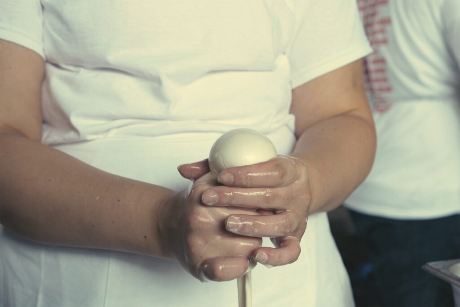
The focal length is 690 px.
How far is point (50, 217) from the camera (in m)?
0.856
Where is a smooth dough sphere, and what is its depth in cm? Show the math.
Location: (240, 150)
Edge pixels: (209, 157), (271, 142)
Apparent size = √((271 - 209)² + (157 - 142)²) = 64 px
Real size ≈ 7.3 cm
Distance = focal length × real size / apparent size = 690 × 7.3 / 64 = 78.7 cm
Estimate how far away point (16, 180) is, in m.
0.858
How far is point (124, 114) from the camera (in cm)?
91.8
